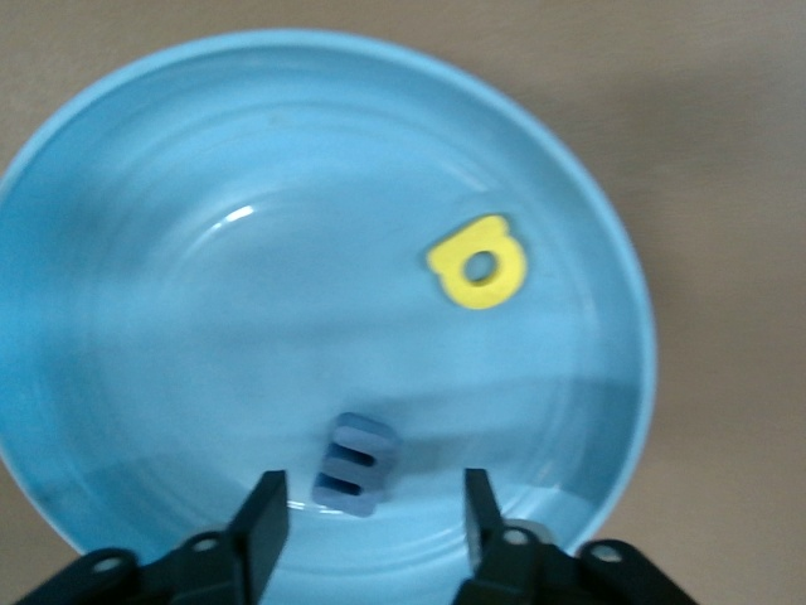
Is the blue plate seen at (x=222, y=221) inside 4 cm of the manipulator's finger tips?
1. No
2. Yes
1
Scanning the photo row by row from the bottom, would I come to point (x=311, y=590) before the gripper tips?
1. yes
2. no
1
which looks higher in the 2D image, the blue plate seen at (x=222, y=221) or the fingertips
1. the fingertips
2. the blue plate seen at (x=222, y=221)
2
